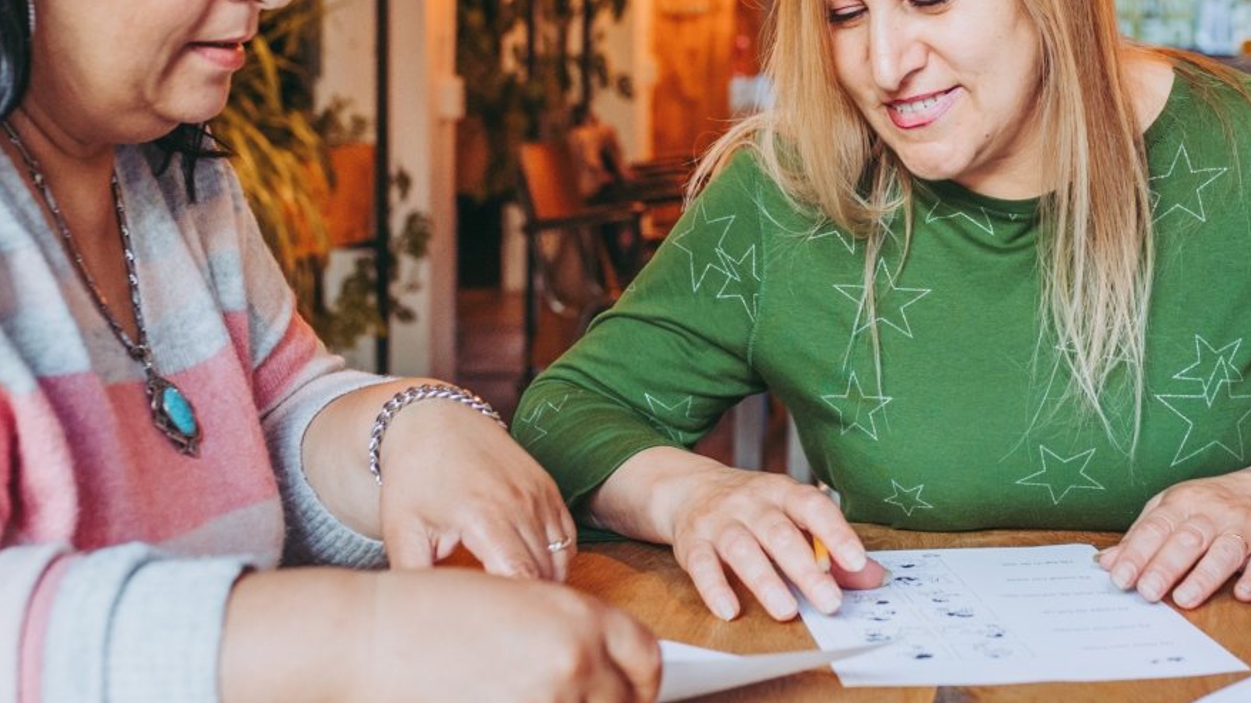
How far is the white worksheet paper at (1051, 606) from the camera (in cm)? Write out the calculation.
Edge pixels: (803, 603), (1246, 667)
Physical span ~ 33.7 cm
Span in pixels = sqrt((1246 - 803)**2 + (667 - 603)**2) = 448 px
Focal length ~ 1970 px
Distance = focal length * physical span / span in pixels = 1970 * 33.7 / 448 = 148.2 cm
